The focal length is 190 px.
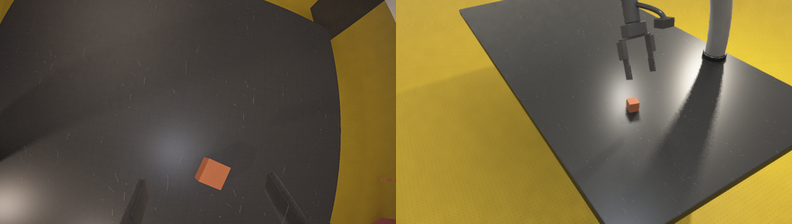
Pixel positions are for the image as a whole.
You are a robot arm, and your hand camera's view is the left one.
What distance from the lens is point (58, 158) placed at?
22.1 centimetres

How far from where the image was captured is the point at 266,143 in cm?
28.3

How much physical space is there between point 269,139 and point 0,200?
0.498m

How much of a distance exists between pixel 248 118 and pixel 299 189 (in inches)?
6.40

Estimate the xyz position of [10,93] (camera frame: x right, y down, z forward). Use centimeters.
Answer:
(-33.9, -3.2, 21.7)

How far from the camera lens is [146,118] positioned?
0.258 m

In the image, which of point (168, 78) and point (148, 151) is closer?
point (148, 151)

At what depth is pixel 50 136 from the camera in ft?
0.734

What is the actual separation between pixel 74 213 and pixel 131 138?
15.2cm

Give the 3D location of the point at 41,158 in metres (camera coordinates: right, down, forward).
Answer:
(-0.244, 0.076, 0.213)

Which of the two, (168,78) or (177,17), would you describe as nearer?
(168,78)

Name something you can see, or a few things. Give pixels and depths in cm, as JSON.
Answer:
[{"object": "block", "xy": [212, 173], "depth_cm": 22.8}]

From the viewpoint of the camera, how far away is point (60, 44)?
0.825 feet

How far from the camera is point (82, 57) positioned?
25.6cm

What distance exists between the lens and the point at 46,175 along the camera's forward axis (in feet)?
0.691

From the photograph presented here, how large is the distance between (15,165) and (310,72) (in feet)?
1.897

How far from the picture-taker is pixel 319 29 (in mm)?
369
